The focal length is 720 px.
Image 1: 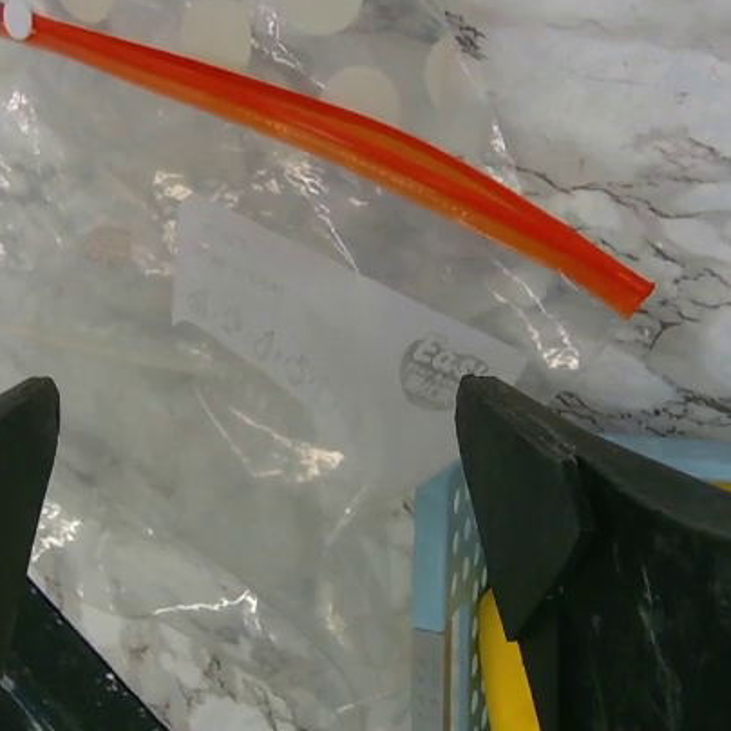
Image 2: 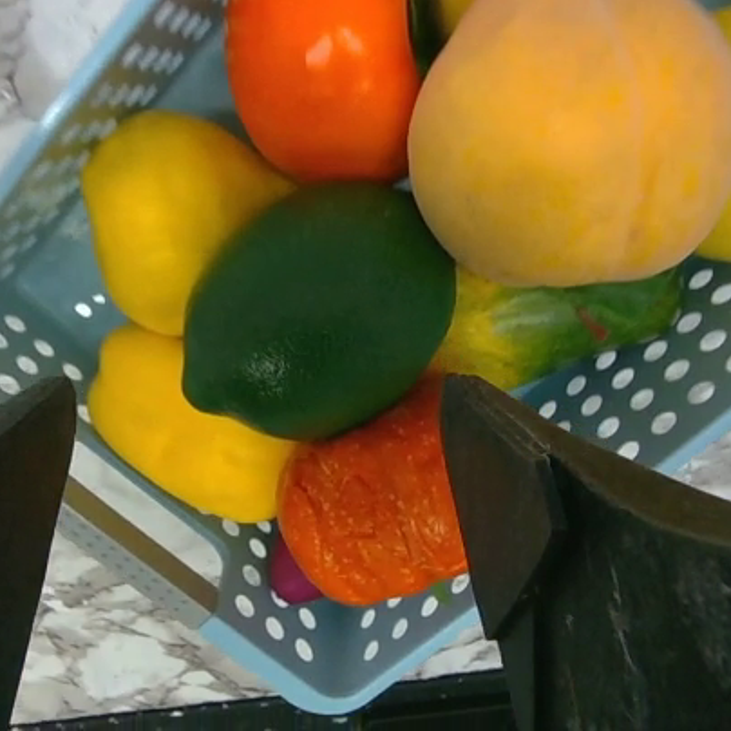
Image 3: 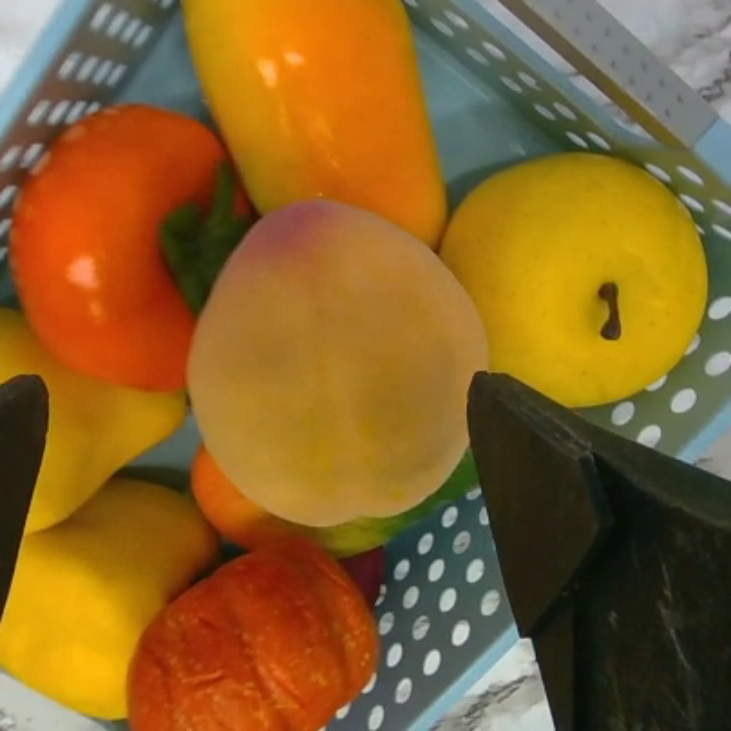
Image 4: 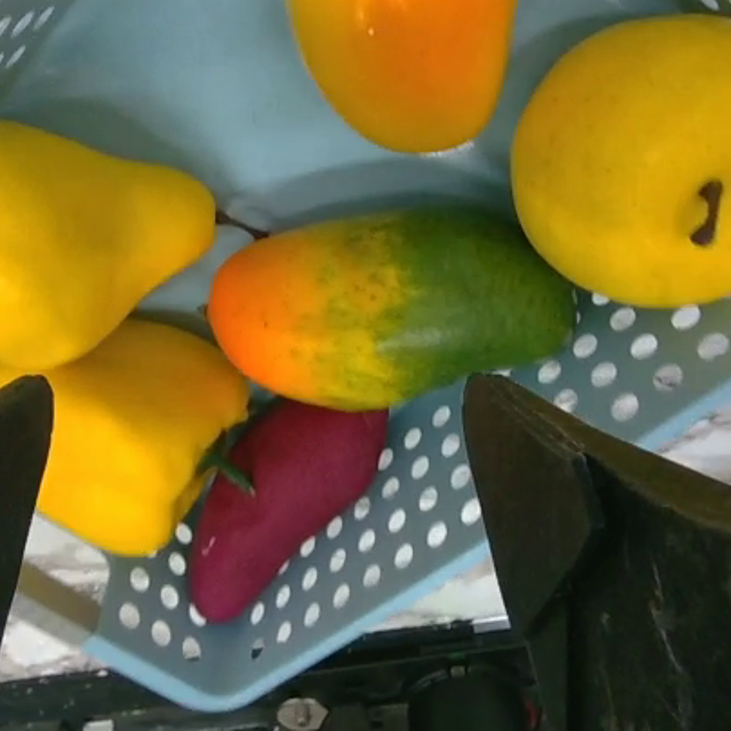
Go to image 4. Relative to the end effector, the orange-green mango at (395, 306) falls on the right.
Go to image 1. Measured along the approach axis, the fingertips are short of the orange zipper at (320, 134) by 10.3 cm.
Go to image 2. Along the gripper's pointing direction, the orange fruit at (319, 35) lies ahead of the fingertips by 9.5 cm.
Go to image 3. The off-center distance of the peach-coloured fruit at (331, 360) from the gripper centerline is 1.6 cm right.
